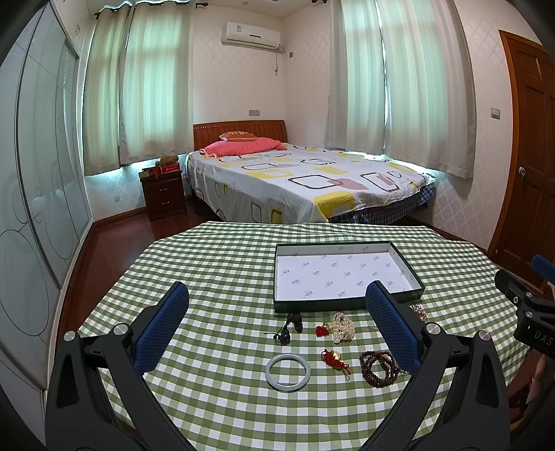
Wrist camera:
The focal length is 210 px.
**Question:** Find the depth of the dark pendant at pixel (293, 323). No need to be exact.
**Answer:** ~0.4 metres

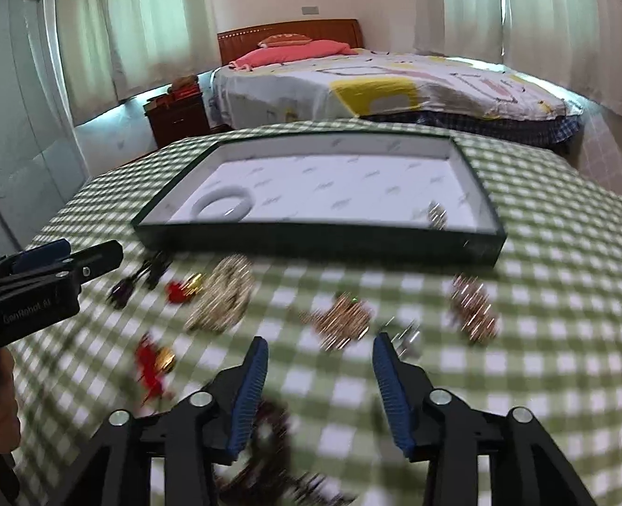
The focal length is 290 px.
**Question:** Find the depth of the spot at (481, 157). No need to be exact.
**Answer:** ~0.3 metres

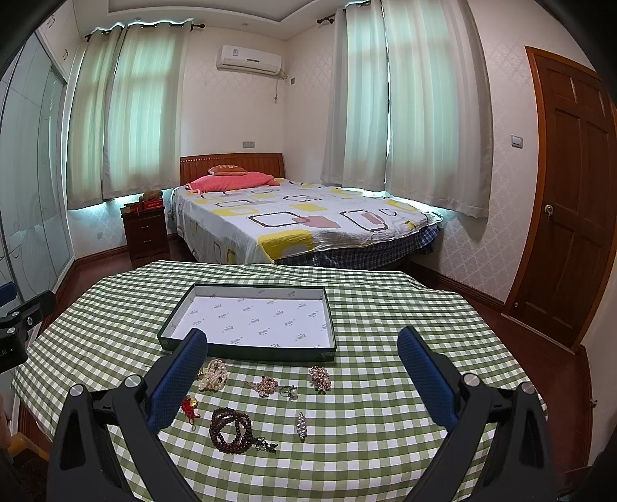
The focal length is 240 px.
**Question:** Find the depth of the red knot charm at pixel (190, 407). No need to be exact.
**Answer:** ~0.3 metres

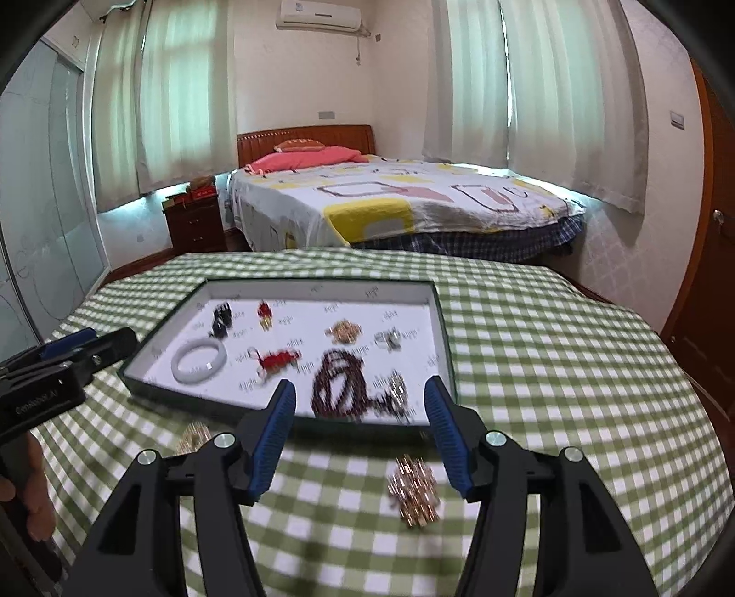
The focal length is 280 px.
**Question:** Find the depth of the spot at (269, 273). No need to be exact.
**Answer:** ~0.5 metres

